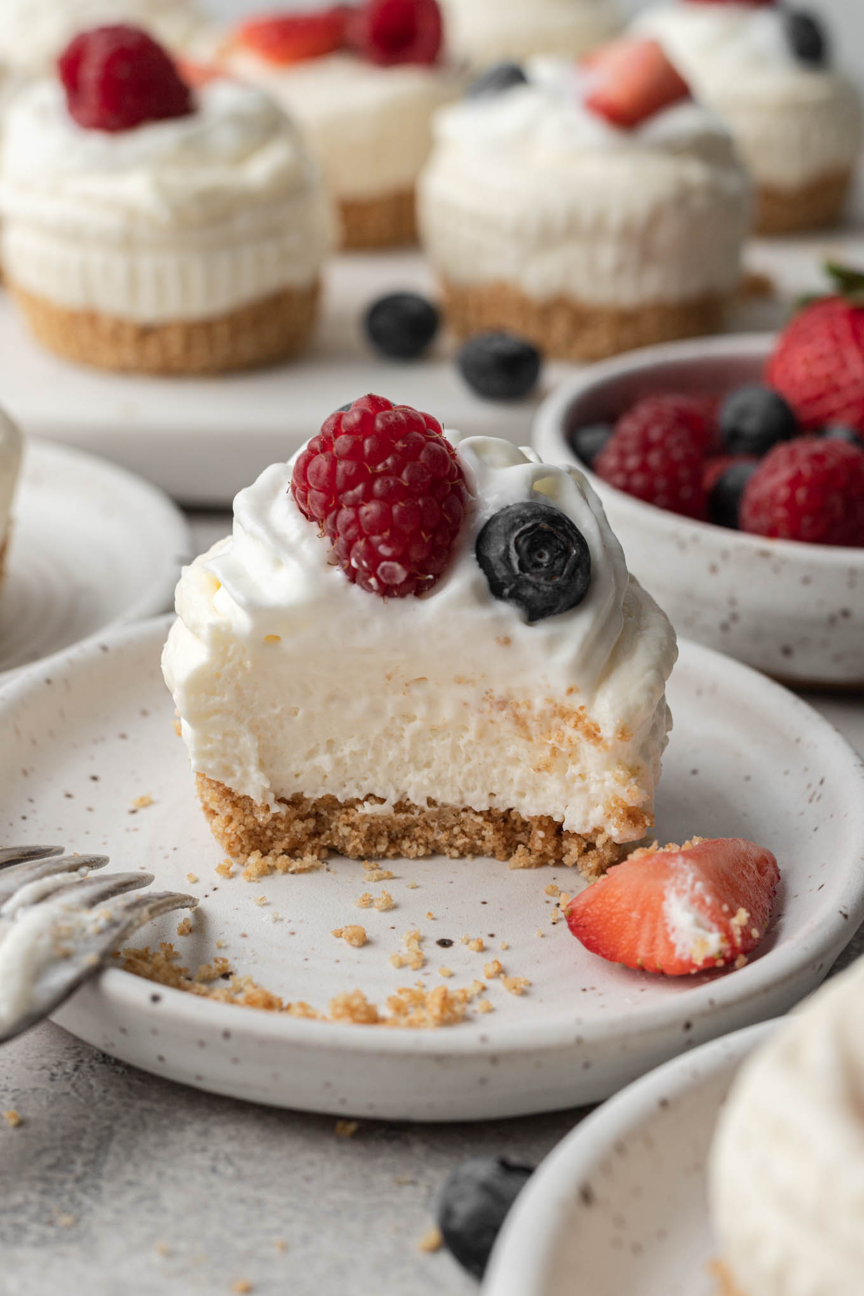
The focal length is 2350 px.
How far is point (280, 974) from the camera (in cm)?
26.7
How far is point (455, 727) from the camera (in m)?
0.289
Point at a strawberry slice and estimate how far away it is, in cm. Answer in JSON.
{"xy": [679, 908], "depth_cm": 26.3}
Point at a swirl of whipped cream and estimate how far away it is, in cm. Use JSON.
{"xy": [420, 666], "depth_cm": 28.3}
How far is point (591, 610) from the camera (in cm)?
28.0
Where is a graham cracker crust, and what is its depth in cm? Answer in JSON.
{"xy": [394, 832], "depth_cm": 29.4}
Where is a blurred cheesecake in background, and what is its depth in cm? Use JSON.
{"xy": [584, 205], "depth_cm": 42.5}
